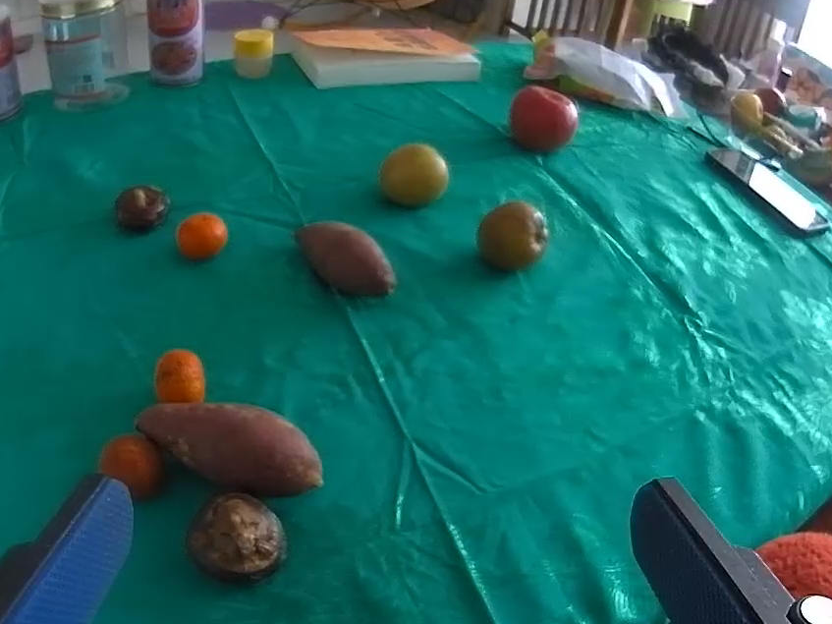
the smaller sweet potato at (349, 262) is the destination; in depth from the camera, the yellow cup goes closer
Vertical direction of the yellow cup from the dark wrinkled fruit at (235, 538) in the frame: up
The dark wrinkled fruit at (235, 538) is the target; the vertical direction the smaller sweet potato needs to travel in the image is down.
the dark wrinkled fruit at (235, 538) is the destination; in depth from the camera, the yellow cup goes closer
